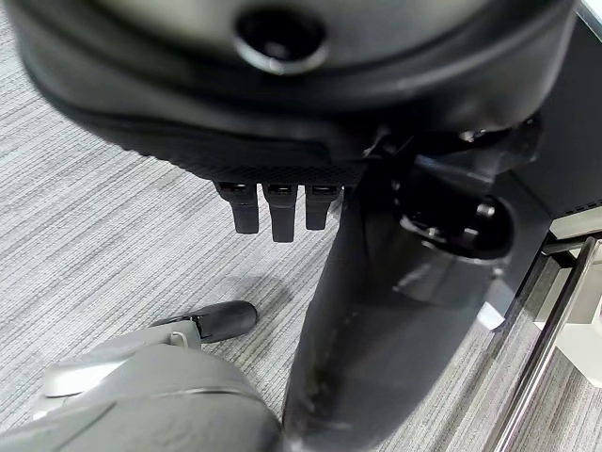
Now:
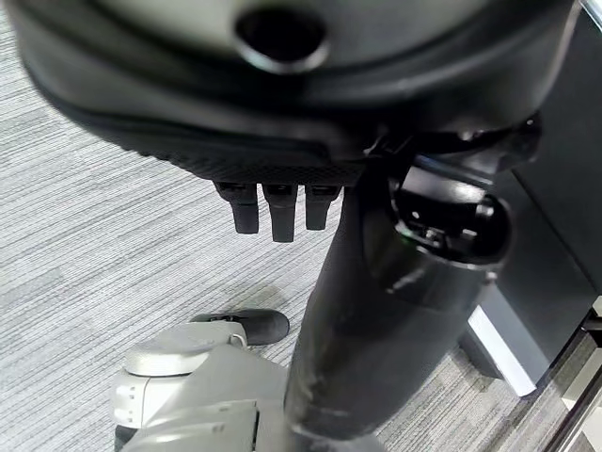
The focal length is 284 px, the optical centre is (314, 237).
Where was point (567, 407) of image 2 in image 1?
[540, 328]
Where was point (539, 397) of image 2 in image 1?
[513, 326]
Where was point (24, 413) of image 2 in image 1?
out of view
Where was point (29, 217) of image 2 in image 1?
out of view
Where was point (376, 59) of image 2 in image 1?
on the gripper
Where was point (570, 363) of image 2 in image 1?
[537, 289]
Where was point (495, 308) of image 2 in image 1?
hidden
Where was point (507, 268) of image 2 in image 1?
hidden
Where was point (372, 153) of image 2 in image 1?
on the gripper
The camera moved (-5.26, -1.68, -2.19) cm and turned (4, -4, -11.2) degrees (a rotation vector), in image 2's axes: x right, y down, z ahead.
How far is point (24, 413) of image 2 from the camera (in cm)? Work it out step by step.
In image 1: out of view, so can't triangulate
Depth ≈ 43.3 cm
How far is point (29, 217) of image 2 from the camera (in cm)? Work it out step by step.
In image 1: out of view, so can't triangulate
Depth ≈ 49.4 cm
